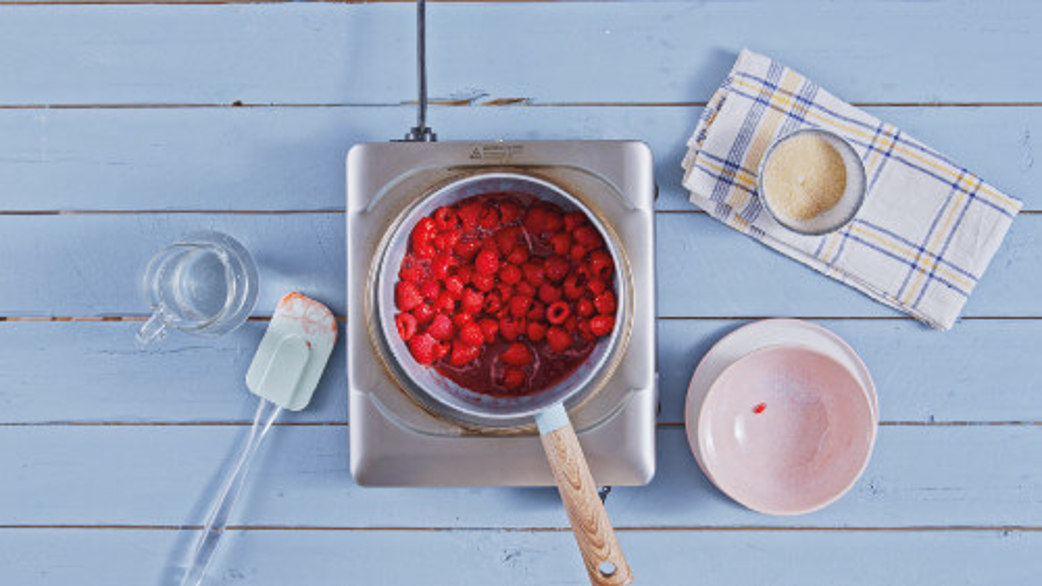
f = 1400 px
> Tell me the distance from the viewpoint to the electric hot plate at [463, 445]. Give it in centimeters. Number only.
108.3
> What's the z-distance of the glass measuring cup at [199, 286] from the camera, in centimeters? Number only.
117.4
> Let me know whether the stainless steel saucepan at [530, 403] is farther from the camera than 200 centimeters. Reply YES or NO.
NO
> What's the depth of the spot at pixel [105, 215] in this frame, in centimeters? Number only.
120.4
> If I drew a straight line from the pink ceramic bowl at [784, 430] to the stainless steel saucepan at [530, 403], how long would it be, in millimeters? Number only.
222
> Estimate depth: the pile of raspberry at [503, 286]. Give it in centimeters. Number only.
109.6
